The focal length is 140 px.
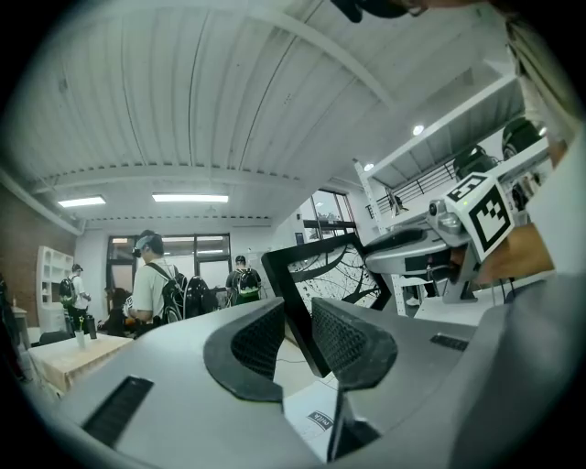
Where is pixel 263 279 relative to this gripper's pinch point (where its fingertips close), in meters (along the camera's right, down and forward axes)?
(-0.780, 1.065, 3.011)

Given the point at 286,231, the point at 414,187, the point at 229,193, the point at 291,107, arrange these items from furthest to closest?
the point at 414,187 > the point at 286,231 > the point at 229,193 > the point at 291,107

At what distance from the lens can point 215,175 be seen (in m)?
1.779

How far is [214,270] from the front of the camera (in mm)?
3257

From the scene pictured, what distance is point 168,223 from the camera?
2.713 metres

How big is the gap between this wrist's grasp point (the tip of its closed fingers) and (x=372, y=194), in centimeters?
107.9

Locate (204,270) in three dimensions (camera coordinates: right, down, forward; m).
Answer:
(-2.358, 0.987, 3.130)

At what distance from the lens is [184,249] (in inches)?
118.18

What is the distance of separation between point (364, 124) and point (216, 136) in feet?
6.391

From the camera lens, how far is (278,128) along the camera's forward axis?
149.6cm

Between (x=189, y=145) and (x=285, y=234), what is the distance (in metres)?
3.389

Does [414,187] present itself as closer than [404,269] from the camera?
No

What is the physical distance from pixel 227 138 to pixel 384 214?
743.2 cm

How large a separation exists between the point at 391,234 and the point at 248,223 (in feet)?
12.829

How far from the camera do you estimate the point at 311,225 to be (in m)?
5.440

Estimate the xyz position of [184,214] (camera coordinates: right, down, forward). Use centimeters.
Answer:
(-269.2, -43.0, 280.1)

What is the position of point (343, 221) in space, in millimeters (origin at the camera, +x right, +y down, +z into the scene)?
(2362, -562, 6605)

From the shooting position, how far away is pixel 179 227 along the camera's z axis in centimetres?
287.7

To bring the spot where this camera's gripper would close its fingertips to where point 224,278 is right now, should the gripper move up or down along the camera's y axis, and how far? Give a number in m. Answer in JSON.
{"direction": "down", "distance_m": 1.154}

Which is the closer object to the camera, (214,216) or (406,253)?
(406,253)

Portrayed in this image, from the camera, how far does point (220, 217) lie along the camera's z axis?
3.418 metres

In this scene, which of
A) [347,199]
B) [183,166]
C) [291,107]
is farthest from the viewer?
[347,199]

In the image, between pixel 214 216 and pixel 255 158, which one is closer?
pixel 255 158

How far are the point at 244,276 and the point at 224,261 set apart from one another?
1.705 metres

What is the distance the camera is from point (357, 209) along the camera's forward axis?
7.281m

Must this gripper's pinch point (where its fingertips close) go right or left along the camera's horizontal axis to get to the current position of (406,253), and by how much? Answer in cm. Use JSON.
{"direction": "right", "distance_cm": 11.7}

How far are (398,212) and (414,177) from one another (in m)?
0.404
